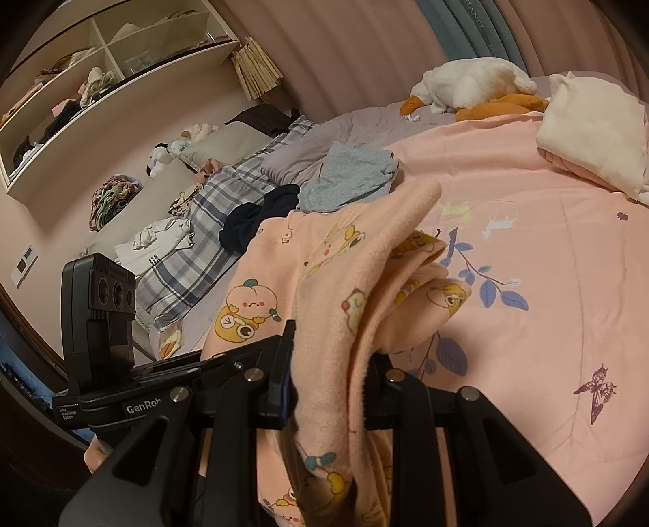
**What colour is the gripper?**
Black

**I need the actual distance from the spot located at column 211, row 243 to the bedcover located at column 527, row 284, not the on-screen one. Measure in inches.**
31.4

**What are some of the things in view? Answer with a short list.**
Gripper, bed, folded clothes, plush toys, wall shelf, curtains

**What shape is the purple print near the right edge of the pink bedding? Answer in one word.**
Butterfly

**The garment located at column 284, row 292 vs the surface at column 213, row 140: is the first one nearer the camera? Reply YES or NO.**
YES.

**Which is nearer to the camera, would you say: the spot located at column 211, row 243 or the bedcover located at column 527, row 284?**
bedcover

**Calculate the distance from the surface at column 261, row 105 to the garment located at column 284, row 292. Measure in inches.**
59.9

